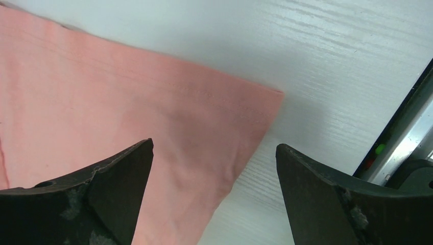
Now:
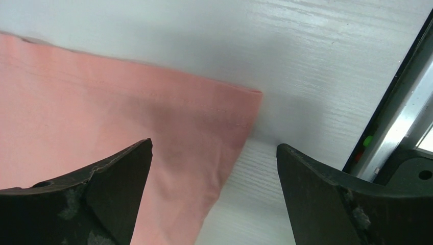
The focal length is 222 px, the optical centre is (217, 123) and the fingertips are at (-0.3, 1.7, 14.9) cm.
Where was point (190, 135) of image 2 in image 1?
[210, 128]
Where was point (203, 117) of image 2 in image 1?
[225, 112]
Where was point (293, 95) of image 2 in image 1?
[313, 98]
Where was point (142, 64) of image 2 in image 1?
[171, 57]
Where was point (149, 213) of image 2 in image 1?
[160, 201]
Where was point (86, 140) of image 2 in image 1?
[108, 126]
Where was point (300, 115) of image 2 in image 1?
[317, 118]
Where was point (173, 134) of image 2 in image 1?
[193, 126]
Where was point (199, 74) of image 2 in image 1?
[223, 70]
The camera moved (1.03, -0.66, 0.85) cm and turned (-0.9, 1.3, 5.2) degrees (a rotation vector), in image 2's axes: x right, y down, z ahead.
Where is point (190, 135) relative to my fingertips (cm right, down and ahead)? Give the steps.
Match in image 1: (210, 128)
Lens distortion: small
With the camera's turn undone = (210, 128) rotated by (0.9, -1.3, -5.2) degrees = (205, 125)
Parallax in x = 205 - 190 = 15 px
Pixels from centre = 205 - 217 = -12 px
Depth = (focal length × move right - pixels from centre × move ahead) / parallax = (222 × 1.03 - (-12) × 0.85) / 15 = (228.66 - (-10.2)) / 15 = 238.86 / 15 = 15.9 cm
Right of the camera = (x - centre x) × depth / focal length = (190 - 217) × 15.9 / 222 = -1.9 cm
Down from the camera = (y - centre y) × depth / focal length = (135 - 123) × 15.9 / 222 = 0.9 cm
Offset = (right, down, depth) - fingertips = (-1.9, 0.9, 15.9) - (-0.3, 1.7, 14.9) = (-1.6, -0.8, 1.0) cm
Would closing now pinch that exact spot? maybe
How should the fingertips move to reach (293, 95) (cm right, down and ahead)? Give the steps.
Match in image 1: (313, 98)
Lens distortion: small
With the camera's turn undone = (313, 98) rotated by (0.9, -1.3, -5.2) degrees = (304, 86)
Parallax in x = 304 - 293 = 11 px
Pixels from centre = 304 - 217 = 87 px
Depth = (focal length × move right - pixels from centre × move ahead) / parallax = (222 × 1.03 - 87 × 0.85) / 11 = (228.66 - 73.95) / 11 = 154.71 / 11 = 14.1 cm
Right of the camera = (x - centre x) × depth / focal length = (293 - 217) × 14.1 / 222 = 4.8 cm
Down from the camera = (y - centre y) × depth / focal length = (95 - 123) × 14.1 / 222 = -1.8 cm
Offset = (right, down, depth) - fingertips = (4.8, -1.8, 14.1) - (-0.3, 1.7, 14.9) = (5.1, -3.5, -0.8) cm
Would closing now pinch that exact spot? no
